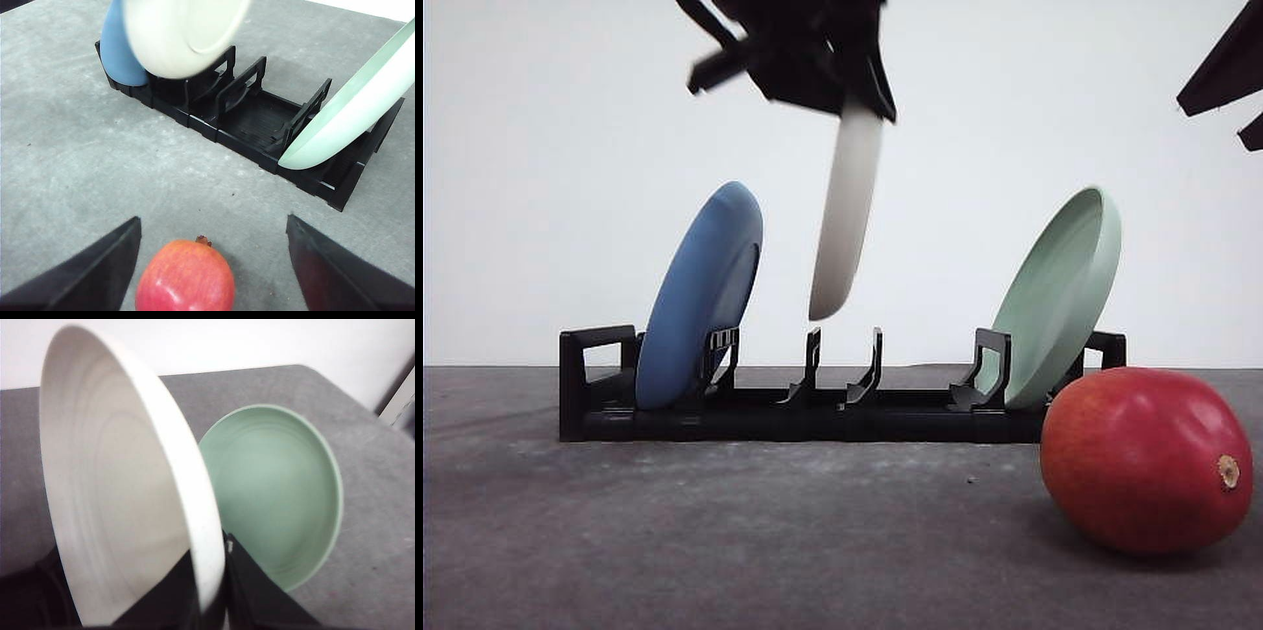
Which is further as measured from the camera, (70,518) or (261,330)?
(261,330)

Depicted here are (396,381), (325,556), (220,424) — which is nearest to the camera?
(325,556)

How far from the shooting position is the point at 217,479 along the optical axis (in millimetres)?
376

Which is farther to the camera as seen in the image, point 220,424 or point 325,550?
point 220,424

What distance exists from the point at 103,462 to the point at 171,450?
0.440 ft

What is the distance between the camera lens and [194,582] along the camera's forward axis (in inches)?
3.46

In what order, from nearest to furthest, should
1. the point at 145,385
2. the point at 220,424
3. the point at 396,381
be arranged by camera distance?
the point at 145,385, the point at 220,424, the point at 396,381

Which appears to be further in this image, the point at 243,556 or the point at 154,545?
the point at 154,545

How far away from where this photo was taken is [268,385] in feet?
2.461

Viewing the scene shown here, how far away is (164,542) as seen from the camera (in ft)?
0.555

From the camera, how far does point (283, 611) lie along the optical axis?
74 millimetres

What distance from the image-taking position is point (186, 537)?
0.498 feet

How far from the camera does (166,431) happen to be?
0.296 ft

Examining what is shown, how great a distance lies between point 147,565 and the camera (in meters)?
0.186

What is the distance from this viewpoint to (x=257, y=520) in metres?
0.343

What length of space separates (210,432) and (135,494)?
0.196 metres

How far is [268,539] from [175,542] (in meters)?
0.190

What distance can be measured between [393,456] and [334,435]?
0.452ft

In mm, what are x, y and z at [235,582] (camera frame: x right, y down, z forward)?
(6, 34, 91)

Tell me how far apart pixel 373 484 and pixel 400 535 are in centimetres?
11.3

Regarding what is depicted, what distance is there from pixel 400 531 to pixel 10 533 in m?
0.565

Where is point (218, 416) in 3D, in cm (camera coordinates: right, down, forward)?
(0.6, -11.7, 59.7)

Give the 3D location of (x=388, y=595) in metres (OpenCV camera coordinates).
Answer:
(0.234, 0.165, 0.401)
